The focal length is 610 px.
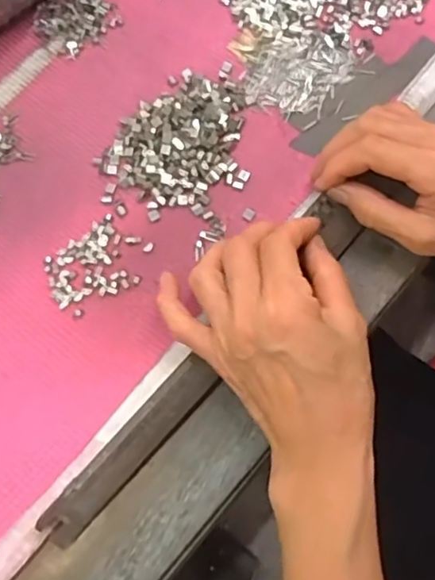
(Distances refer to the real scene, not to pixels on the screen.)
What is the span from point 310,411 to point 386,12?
0.278m

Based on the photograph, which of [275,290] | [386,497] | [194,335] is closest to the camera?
[275,290]

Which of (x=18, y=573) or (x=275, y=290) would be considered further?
(x=18, y=573)

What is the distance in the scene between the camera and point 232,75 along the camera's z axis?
401mm

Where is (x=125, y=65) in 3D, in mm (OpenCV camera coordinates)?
(-65, -160, 417)

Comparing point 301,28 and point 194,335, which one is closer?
point 194,335

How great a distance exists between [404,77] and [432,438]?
1.082 feet

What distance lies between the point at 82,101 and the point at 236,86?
10.9 cm

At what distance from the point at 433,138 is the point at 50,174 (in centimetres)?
24.5

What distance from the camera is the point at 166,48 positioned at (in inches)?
16.37

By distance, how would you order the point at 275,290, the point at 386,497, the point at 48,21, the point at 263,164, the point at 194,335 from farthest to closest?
1. the point at 386,497
2. the point at 48,21
3. the point at 263,164
4. the point at 194,335
5. the point at 275,290

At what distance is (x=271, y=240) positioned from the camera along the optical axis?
1.068 feet

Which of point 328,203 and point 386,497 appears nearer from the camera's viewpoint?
point 328,203

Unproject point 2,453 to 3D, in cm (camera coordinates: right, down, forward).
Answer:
(-11.8, 8.7, 36.9)

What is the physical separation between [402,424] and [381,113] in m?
0.329

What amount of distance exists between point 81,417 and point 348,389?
0.515 ft

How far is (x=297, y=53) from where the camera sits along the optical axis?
39.6 centimetres

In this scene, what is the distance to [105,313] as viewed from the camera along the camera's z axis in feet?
1.240

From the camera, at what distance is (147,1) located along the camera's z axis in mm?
427

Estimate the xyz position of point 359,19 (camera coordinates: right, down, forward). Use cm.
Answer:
(10.0, -19.1, 39.8)

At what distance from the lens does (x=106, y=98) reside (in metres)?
0.413

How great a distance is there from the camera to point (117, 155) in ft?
1.308

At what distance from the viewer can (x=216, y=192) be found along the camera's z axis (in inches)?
15.15
